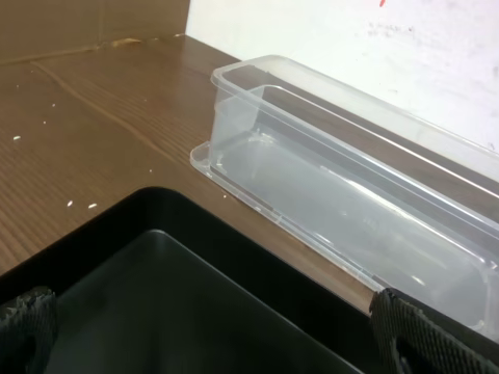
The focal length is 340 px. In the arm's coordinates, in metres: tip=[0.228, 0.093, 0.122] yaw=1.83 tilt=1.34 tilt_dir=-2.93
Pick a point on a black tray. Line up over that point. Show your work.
Black tray: pixel (184, 301)
Spot straight below the gripper: below the image
Error right in the image ≈ 0.007 m
Error up in the image ≈ 0.080 m
Image right, in the arm's axes = (cos(yaw), sin(yaw)) = (cos(1.83), sin(1.83)) = (-0.256, 0.967)
Image up, in the arm's axes = (-sin(yaw), cos(yaw)) = (-0.967, -0.256)
Move = error right × image right + error up × image up = 0.007 × (-0.256, 0.967) + 0.080 × (-0.967, -0.256) = (-0.079, -0.014) m
Goal = tip + move = (0.228, 0.093) + (-0.079, -0.014) = (0.149, 0.079) m
Distance to move = √((-0.079)² + (-0.014)²) = 0.080 m
Lined up already (within 0.02 m)? 0.080 ≥ 0.02, so no
